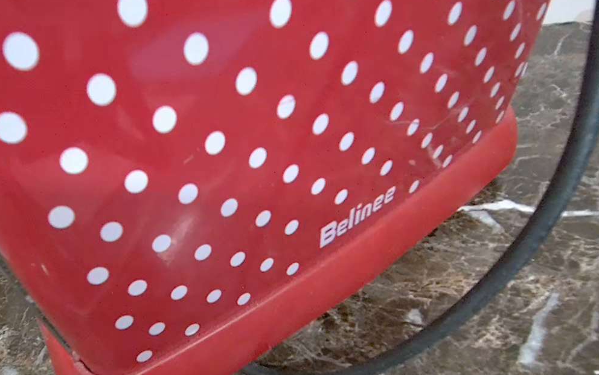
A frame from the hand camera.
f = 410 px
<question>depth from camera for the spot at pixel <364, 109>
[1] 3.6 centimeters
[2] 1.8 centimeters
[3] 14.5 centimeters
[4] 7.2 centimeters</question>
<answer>[3]</answer>
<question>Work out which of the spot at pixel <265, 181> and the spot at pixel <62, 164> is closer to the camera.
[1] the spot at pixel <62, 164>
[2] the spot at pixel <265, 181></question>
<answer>[1]</answer>
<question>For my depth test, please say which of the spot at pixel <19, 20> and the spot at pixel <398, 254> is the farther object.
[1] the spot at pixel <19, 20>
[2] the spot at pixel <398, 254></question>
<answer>[2]</answer>
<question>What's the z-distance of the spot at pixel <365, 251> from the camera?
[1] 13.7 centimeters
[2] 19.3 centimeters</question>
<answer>[2]</answer>
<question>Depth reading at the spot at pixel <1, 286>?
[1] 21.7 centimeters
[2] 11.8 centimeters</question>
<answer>[1]</answer>
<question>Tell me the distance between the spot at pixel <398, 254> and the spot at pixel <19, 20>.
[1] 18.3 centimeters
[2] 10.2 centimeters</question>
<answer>[1]</answer>
